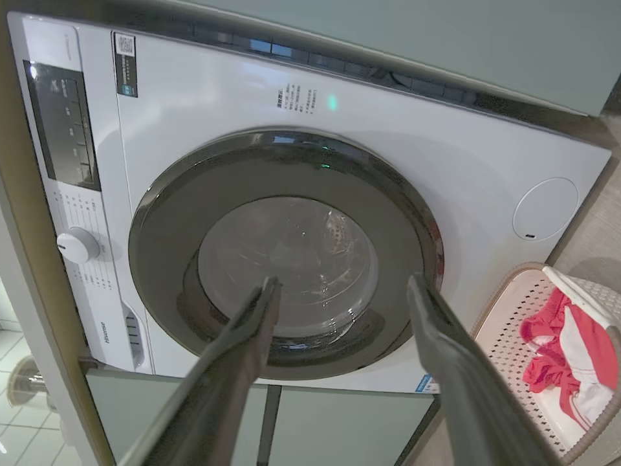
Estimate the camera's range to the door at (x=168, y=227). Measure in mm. The camera is 467 mm from the door at (x=168, y=227).
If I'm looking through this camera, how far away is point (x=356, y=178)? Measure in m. 0.411 m, roughly.
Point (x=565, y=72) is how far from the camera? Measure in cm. Depth: 38.4 cm.
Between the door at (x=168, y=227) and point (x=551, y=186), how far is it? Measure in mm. Around 583 mm, point to point.
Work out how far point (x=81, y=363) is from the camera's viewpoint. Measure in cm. 63.5 cm or so.
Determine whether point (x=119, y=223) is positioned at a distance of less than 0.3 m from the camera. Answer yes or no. no
